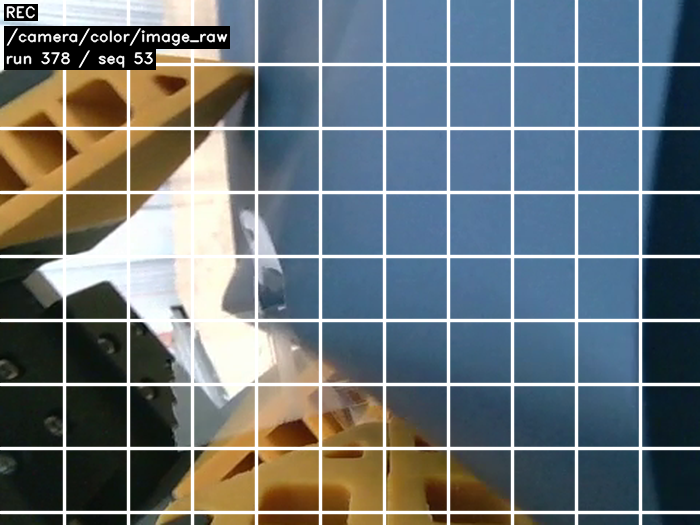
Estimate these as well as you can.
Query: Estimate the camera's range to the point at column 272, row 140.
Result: 11.7 centimeters, roughly.
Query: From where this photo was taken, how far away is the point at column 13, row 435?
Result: Depth: 12.1 centimeters.
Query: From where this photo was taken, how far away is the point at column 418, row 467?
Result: Its depth is about 7.5 centimeters.
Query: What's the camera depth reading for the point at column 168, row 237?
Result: 77.2 centimeters, roughly.
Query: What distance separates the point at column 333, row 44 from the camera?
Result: Roughly 8.9 centimeters.
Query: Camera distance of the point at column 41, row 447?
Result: Depth: 12.3 centimeters.
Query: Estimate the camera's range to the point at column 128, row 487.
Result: Its depth is about 13.9 centimeters.
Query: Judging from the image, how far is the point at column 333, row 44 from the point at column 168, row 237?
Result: Roughly 72.2 centimeters.
